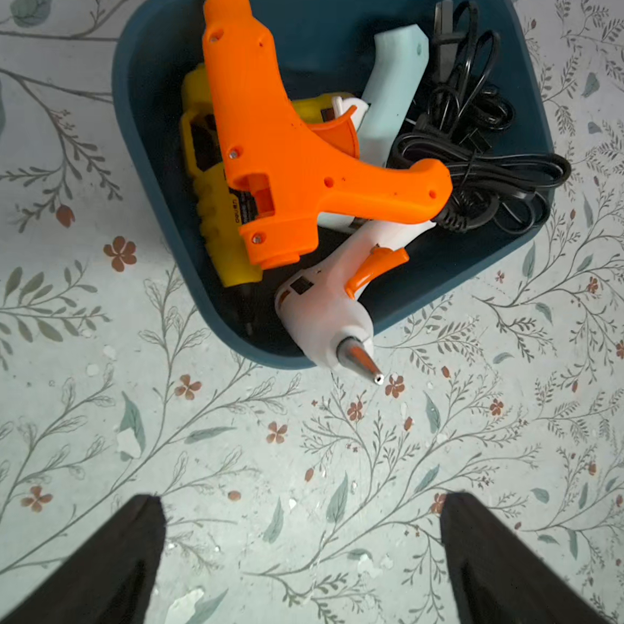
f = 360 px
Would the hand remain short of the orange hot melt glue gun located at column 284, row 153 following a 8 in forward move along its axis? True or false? false
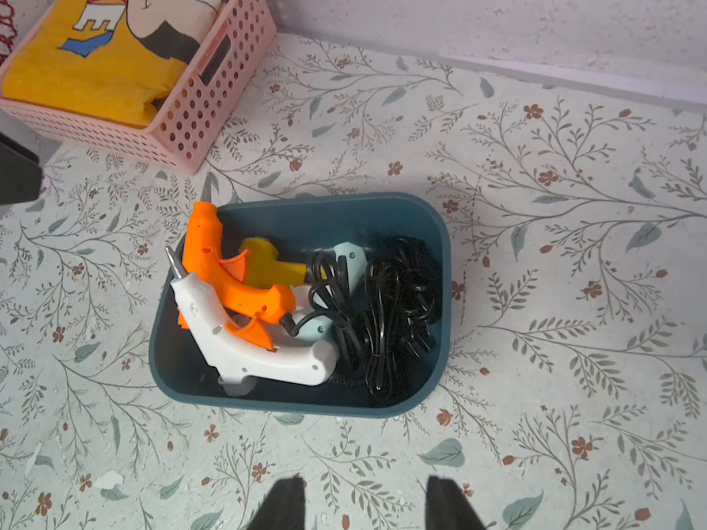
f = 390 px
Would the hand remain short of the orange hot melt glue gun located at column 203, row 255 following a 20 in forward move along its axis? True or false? false
